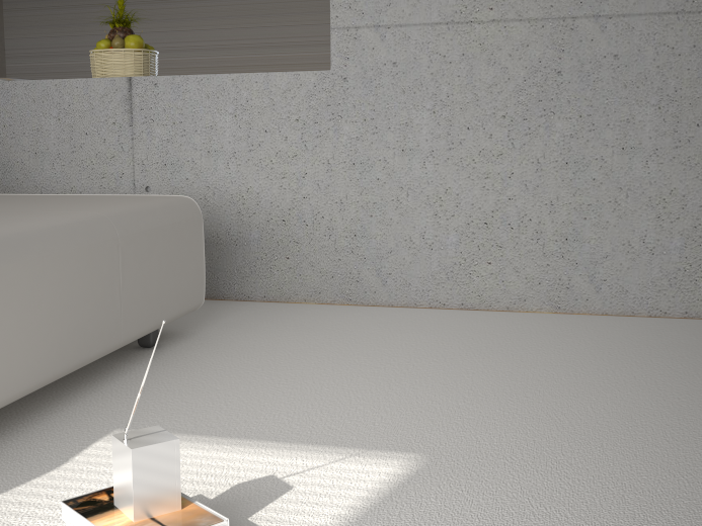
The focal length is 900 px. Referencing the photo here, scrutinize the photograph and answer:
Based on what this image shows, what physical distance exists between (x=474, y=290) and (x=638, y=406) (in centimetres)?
135

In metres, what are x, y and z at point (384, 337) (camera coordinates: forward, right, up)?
(3.30, 0.12, -0.27)

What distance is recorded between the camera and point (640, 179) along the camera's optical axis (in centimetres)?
357

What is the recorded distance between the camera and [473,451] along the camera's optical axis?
214cm

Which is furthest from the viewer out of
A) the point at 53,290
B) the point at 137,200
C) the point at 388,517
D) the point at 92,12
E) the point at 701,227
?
the point at 92,12

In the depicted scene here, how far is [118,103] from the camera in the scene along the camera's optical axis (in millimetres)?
4021

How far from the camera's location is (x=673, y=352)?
10.1ft

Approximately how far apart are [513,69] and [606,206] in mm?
665

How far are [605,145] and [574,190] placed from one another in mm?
213

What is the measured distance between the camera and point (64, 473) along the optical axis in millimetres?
2001

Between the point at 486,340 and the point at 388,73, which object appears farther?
the point at 388,73

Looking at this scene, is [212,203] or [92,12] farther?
[92,12]

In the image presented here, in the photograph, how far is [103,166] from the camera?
13.4ft

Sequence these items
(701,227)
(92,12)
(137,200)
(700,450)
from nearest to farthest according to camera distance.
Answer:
1. (700,450)
2. (137,200)
3. (701,227)
4. (92,12)

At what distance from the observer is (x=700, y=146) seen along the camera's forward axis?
3.51 meters

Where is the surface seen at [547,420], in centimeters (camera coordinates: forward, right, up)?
(237, 51, -41)

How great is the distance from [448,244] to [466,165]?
0.34 meters

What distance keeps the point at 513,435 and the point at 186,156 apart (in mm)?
2257

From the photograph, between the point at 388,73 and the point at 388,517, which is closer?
the point at 388,517

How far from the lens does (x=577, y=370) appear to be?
112 inches

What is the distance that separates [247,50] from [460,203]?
484 centimetres

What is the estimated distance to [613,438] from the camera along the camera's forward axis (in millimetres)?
2235

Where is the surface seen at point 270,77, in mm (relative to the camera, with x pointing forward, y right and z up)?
(3842, -347, 807)
